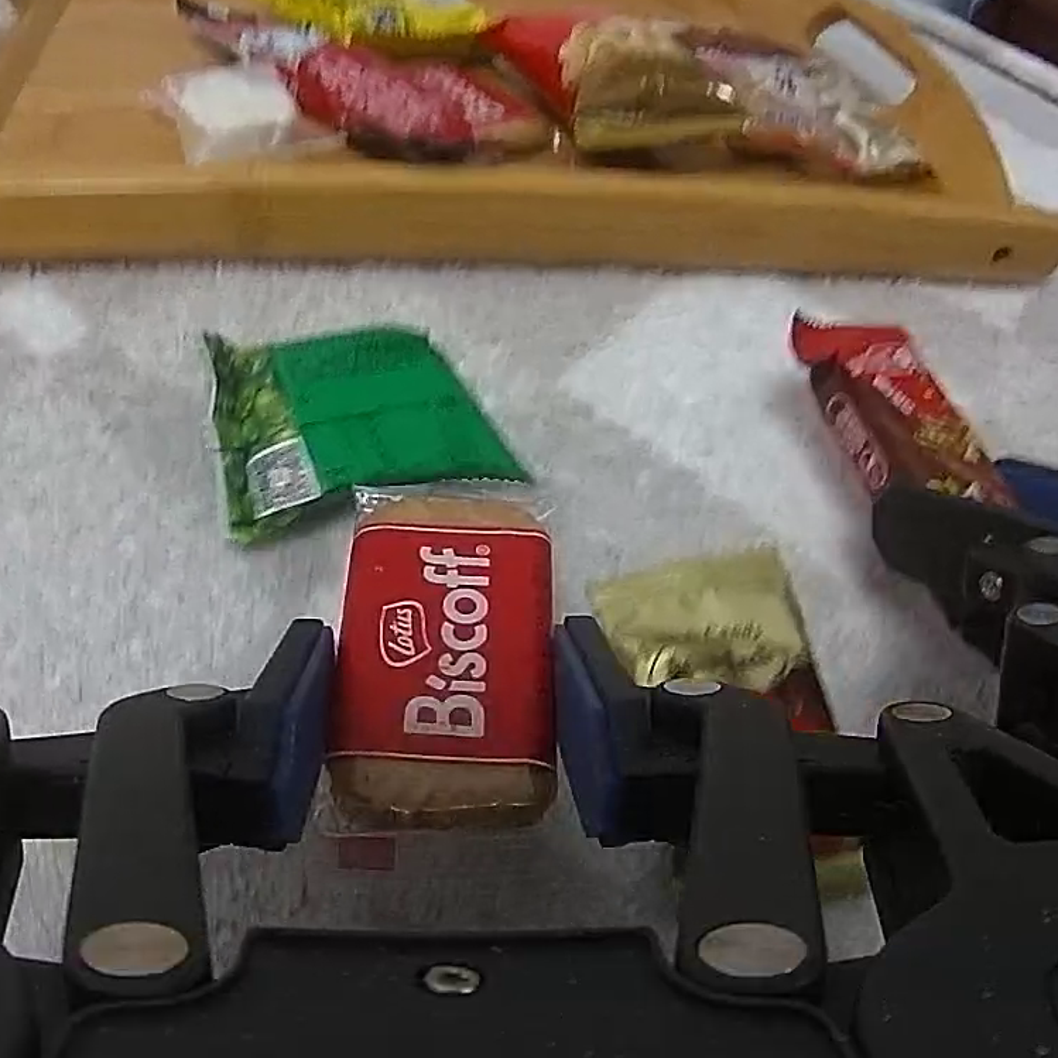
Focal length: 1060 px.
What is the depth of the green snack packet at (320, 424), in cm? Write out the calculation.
True size: about 5.4 cm
Edge pixels: (216, 440), (474, 401)
Apparent size = sqrt((474 - 216)^2 + (440 - 401)^2) = 261 px
Distance from the camera = focal length * true size / apparent size = 1060 * 5.4 / 261 = 21.9 cm
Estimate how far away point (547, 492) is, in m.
0.228
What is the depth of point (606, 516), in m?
0.225
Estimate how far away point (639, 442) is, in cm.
24.2
